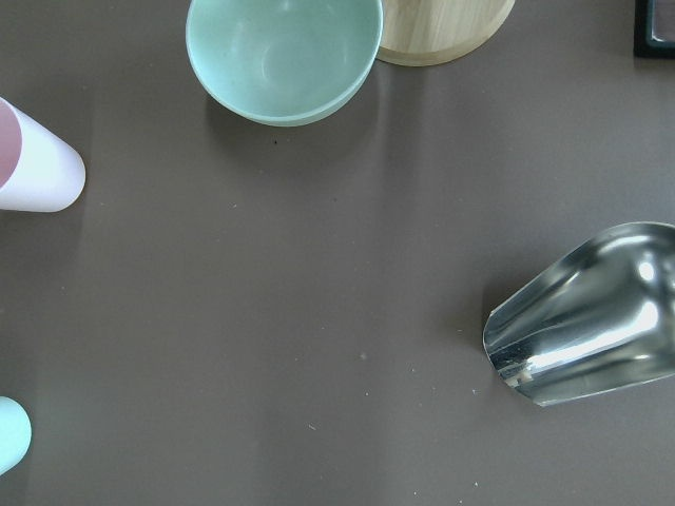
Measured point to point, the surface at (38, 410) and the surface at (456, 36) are 426 mm apart.
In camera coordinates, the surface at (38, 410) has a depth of 377 mm.
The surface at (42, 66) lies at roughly 406 mm from the camera.
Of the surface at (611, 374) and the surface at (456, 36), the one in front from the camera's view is the surface at (611, 374).
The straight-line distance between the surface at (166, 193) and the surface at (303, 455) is 224 mm.
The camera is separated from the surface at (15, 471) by 374 mm.
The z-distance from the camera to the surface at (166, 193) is 383 mm.
